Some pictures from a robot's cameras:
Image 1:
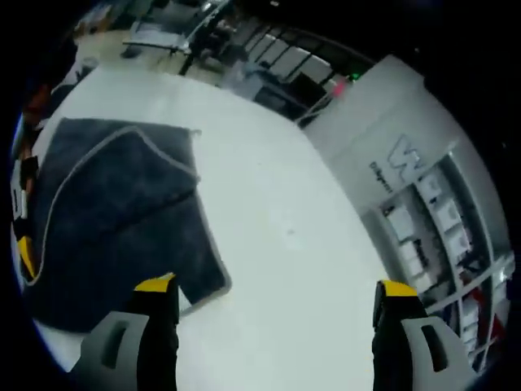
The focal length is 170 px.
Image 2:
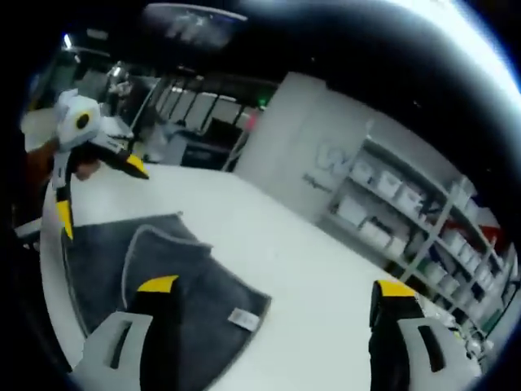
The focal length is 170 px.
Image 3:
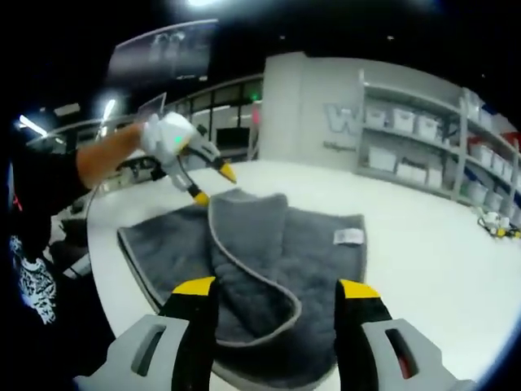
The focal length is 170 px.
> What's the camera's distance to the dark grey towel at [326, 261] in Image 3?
I'd say 22.0 centimetres.
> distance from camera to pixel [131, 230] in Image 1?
About 16.6 centimetres from the camera.
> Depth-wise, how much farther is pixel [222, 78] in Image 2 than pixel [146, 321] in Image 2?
Close to 349.8 centimetres.
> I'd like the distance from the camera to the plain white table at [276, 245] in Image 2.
Looks like 60.3 centimetres.
